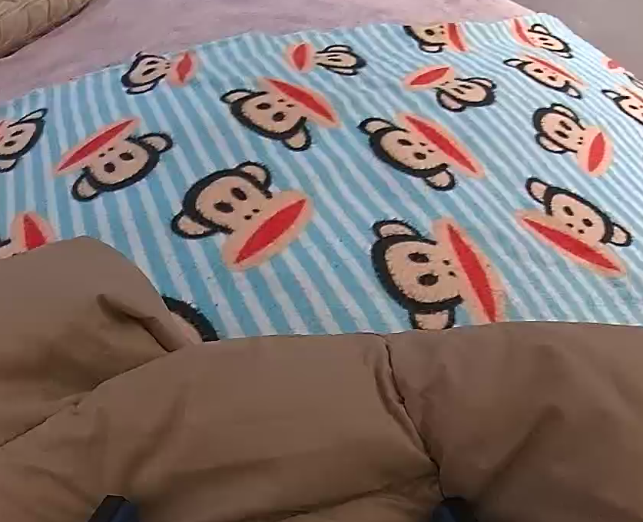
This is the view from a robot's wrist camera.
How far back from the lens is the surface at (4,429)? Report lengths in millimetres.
113 millimetres.
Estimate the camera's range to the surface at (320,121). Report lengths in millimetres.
337 millimetres.
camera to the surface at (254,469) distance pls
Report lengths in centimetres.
11.1 centimetres.
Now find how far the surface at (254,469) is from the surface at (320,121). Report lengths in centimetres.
27.5 centimetres.
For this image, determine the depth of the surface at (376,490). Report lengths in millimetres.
116 millimetres.
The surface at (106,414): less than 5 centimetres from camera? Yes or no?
No.
